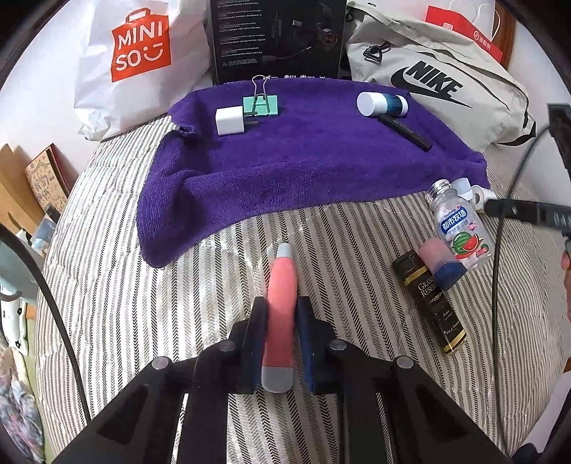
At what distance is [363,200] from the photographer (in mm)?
168

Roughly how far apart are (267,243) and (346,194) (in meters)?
0.071

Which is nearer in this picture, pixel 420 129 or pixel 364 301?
pixel 364 301

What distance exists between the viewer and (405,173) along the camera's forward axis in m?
0.153

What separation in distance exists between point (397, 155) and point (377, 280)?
6.04 inches

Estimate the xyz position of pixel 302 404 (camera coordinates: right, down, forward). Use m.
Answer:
(0.011, 0.086, 0.098)

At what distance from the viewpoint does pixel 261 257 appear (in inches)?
5.70

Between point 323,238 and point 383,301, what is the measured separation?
6.0 centimetres

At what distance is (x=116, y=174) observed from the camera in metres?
0.199

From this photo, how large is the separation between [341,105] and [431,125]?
13.7 centimetres

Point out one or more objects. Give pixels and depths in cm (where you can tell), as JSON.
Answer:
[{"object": "white charger cube", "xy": [229, 121], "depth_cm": 19.5}, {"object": "black carton", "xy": [278, 39]}, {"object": "green binder clip", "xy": [261, 104], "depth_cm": 22.3}, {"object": "black bar", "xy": [405, 131], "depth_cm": 21.9}, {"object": "white Miniso bag", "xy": [136, 61]}, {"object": "grey Nike bag", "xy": [439, 82]}]

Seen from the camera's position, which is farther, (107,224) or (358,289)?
(107,224)

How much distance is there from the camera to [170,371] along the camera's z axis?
60 mm

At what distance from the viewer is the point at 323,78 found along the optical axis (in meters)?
0.248

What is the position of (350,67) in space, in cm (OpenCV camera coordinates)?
(12.8, -33.7, 29.2)

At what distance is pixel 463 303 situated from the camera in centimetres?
12.4

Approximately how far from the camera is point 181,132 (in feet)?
0.506

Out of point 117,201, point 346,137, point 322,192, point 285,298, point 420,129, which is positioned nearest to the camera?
point 285,298
